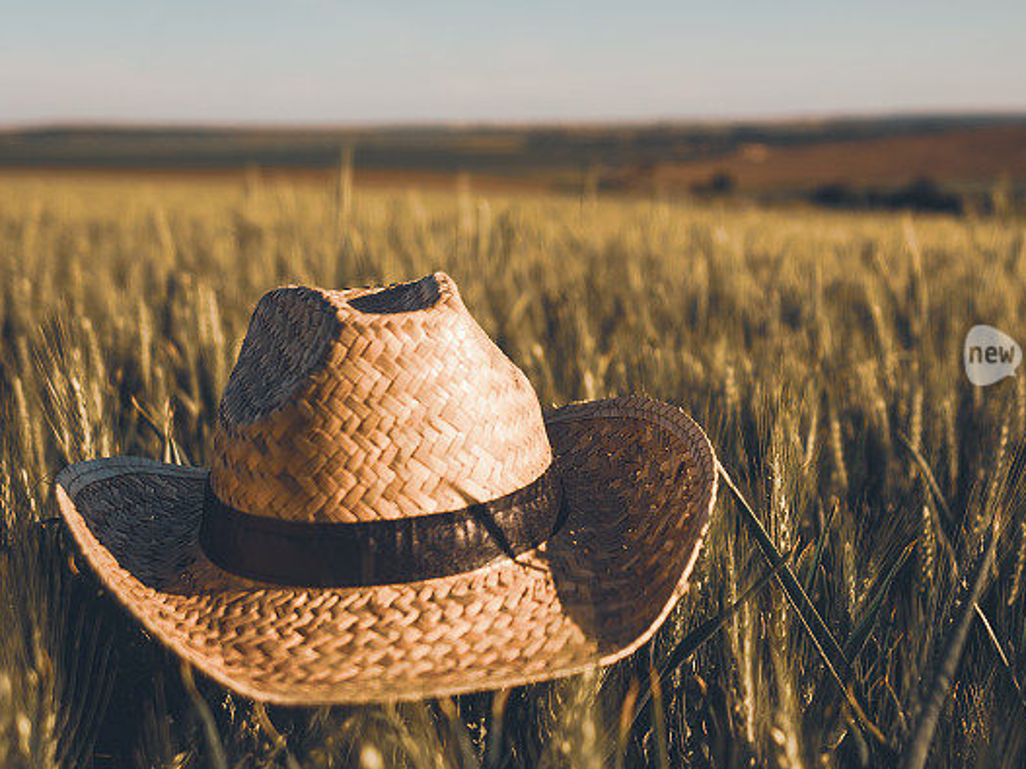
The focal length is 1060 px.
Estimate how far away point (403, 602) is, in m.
0.543
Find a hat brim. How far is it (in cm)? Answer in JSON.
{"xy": [417, 620], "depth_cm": 53.5}
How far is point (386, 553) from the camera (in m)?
0.548
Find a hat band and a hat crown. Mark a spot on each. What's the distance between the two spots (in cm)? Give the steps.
Hat band: at (380, 542), depth ~ 54.7 cm
Hat crown: at (372, 409), depth ~ 55.2 cm
Gap across the image ~ 6.8 cm
Depth gap = 55.2 - 54.7 = 0.5 cm
Distance = sqrt(gap across the image**2 + depth gap**2) = sqrt(6.8**2 + 0.5**2) = 6.8 cm
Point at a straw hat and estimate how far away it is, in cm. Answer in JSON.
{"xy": [400, 512], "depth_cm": 55.1}
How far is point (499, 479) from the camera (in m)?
0.570
